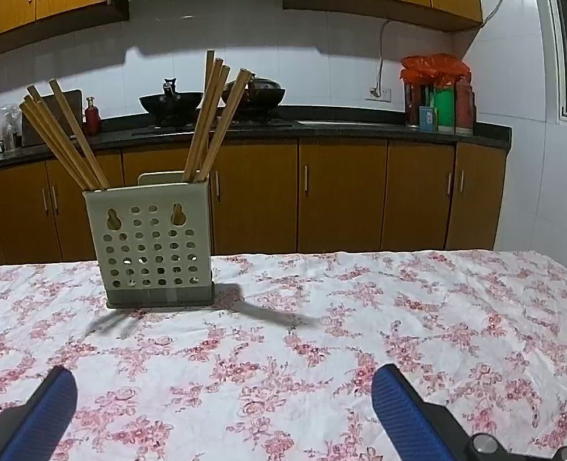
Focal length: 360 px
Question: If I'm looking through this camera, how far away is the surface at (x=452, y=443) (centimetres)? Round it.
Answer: 7 cm.

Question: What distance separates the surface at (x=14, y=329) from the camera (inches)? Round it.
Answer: 12 in.

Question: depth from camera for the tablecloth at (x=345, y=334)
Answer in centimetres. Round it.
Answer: 36 cm.

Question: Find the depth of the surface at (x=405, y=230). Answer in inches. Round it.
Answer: 68 in.

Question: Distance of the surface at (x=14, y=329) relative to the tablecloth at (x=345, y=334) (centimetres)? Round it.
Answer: 38 cm.

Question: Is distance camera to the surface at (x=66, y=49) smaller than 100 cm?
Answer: Nope.

